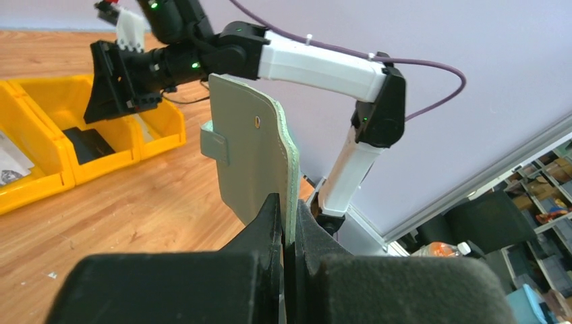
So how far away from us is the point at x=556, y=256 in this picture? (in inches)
~152.2 inches
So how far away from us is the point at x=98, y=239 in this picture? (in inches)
~17.5 inches
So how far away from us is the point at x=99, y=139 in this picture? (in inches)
~21.6 inches
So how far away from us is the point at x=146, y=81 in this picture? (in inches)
~16.2 inches
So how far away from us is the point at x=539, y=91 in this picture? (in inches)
~26.5 inches
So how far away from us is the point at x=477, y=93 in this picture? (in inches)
~28.4 inches
